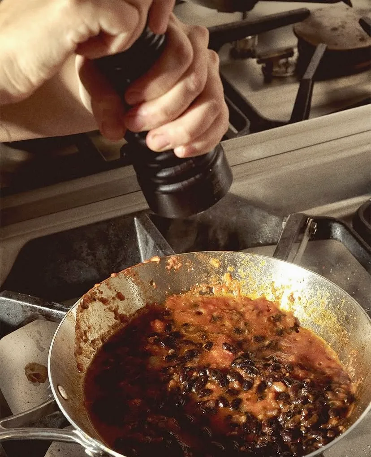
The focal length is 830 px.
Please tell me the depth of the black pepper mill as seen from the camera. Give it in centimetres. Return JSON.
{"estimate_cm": 58.4}
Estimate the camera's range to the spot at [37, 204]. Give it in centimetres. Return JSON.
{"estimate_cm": 81.2}
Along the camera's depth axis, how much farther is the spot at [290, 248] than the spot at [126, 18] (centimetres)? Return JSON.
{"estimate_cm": 25.6}
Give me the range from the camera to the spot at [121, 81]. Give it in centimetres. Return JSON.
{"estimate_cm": 53.6}
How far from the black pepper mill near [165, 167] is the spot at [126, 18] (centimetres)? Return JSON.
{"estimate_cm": 13.4}
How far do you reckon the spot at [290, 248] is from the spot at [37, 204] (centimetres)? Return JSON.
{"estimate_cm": 25.4}
